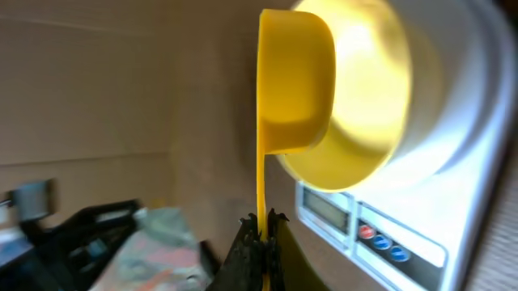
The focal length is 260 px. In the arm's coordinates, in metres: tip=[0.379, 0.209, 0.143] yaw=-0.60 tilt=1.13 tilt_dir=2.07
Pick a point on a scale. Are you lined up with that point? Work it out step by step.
Scale: pixel (469, 186)
Where the gripper would land, going straight down: (445, 204)
Offset right in the picture ≈ 0.012 m
Offset up in the picture ≈ 0.012 m
Picture right, in the arm's axes = (cos(yaw), sin(yaw)) = (cos(-0.60), sin(-0.60)) = (0.825, -0.565)
Picture up, in the arm's axes = (-sin(yaw), cos(yaw)) = (0.565, 0.825)
Move = offset right × picture right + offset up × picture up = 0.012 × (0.825, -0.565) + 0.012 × (0.565, 0.825) = (0.017, 0.003) m
Goal = tip + move = (0.379, 0.209) + (0.017, 0.003) = (0.396, 0.212) m
Length of the move = √(0.017² + 0.003²) = 0.017 m
Lined up (within 0.02 m)? 0.017 < 0.02, so yes
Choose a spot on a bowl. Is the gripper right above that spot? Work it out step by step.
Bowl: pixel (368, 105)
Where the gripper would land, going straight down: (445, 204)
Offset right in the picture ≈ -0.037 m
Offset up in the picture ≈ 0.061 m
Picture right, in the arm's axes = (cos(yaw), sin(yaw)) = (cos(-0.60), sin(-0.60)) = (0.825, -0.565)
Picture up, in the arm's axes = (-sin(yaw), cos(yaw)) = (0.565, 0.825)
Move = offset right × picture right + offset up × picture up = -0.037 × (0.825, -0.565) + 0.061 × (0.565, 0.825) = (0.004, 0.071) m
Goal = tip + move = (0.379, 0.209) + (0.004, 0.071) = (0.383, 0.280) m
Length of the move = √(0.004² + 0.071²) = 0.071 m
Lined up (within 0.02 m)? 0.071 ≥ 0.02, so no
